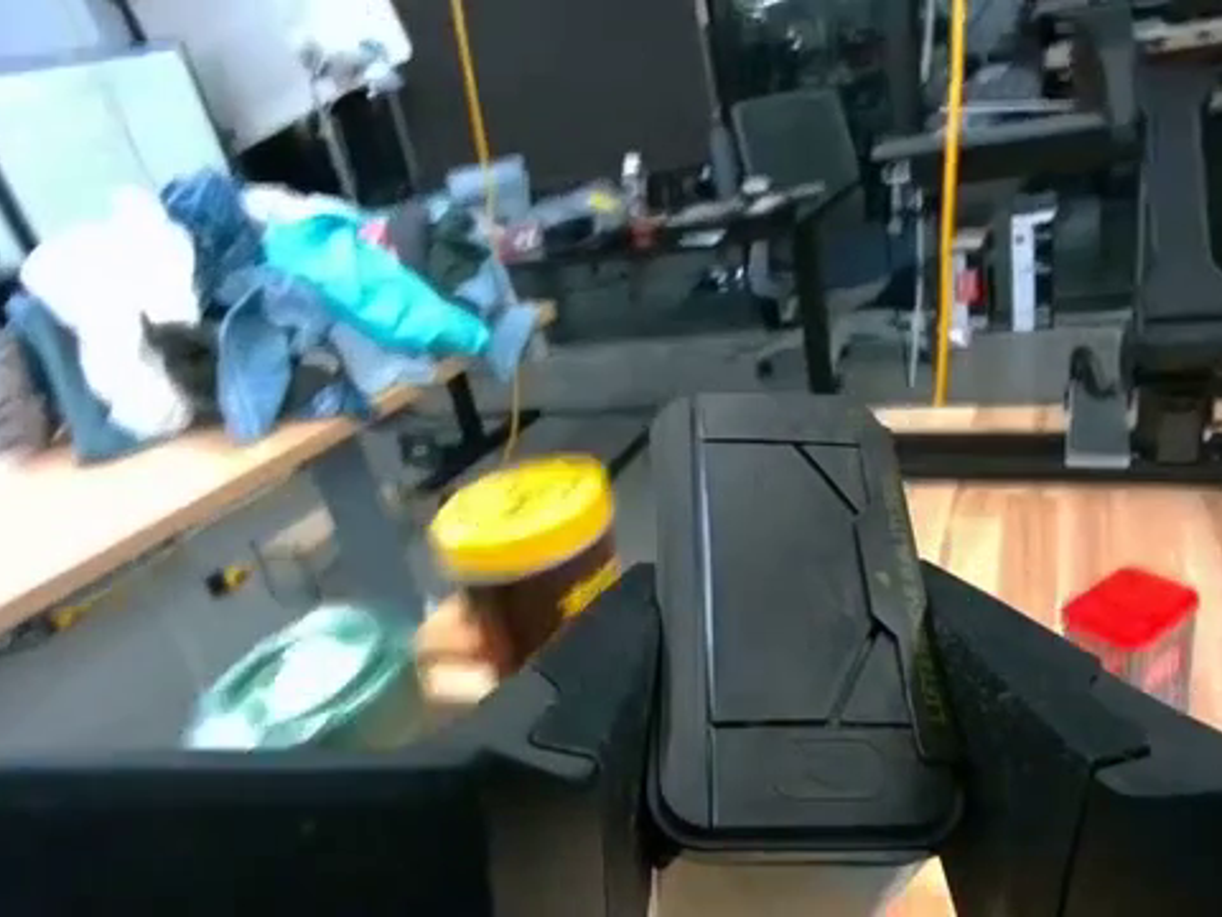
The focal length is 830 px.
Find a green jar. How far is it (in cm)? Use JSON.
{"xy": [316, 691], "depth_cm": 17.0}
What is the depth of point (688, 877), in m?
0.082
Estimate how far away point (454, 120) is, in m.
2.756
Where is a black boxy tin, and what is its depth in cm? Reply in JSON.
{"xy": [803, 750], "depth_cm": 8.1}
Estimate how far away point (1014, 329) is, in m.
2.959
